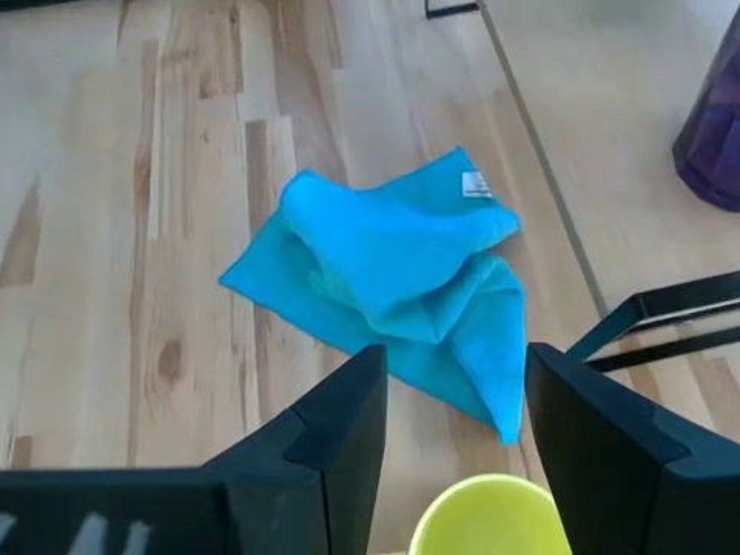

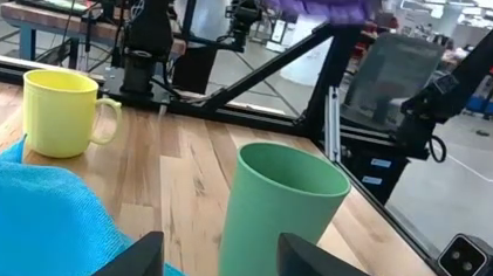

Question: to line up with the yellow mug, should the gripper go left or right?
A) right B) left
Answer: B)

